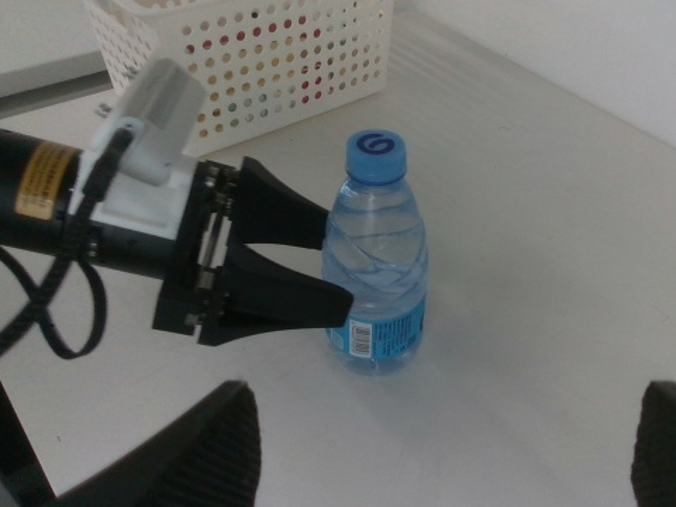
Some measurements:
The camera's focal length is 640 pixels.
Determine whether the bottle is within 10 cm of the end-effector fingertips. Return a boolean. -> false
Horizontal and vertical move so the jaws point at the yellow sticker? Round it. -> left: 17 cm, then up: 0 cm
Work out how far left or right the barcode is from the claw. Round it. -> left: 4 cm
